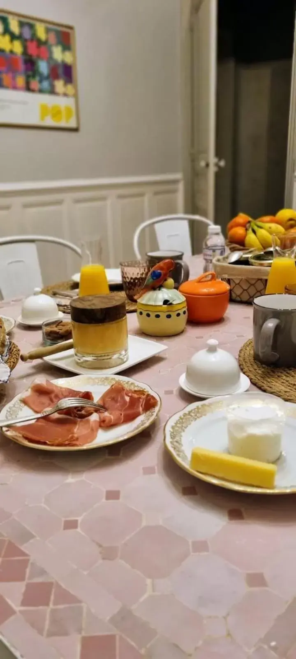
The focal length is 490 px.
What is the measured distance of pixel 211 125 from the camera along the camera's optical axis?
3557 millimetres

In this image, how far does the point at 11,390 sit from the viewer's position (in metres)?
0.91

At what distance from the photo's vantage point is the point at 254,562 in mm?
497

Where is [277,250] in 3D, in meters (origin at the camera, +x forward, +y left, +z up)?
(1.27, -0.34, 0.21)

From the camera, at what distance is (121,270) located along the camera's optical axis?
1.49 meters

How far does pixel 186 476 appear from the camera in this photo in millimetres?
640

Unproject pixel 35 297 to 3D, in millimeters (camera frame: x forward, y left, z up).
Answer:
(1298, 301, 86)

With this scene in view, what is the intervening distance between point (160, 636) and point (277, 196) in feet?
17.6

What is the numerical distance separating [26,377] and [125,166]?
2.97 metres

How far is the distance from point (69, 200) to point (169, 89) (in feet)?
4.31

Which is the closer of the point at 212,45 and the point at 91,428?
the point at 91,428

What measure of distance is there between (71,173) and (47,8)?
96cm

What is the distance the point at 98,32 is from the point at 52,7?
37cm

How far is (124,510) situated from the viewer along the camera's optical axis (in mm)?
587

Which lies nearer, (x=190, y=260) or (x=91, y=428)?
(x=91, y=428)

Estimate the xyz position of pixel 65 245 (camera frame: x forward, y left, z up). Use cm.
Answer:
(217, 37, 38)

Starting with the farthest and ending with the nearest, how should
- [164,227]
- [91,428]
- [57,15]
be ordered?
[57,15]
[164,227]
[91,428]

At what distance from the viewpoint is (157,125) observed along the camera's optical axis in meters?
3.80

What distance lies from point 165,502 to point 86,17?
344 cm

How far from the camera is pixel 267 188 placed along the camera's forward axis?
5.28 m

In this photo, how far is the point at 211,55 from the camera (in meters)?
3.37

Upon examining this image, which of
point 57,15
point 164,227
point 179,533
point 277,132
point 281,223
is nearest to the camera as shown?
point 179,533

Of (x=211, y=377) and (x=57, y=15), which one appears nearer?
(x=211, y=377)
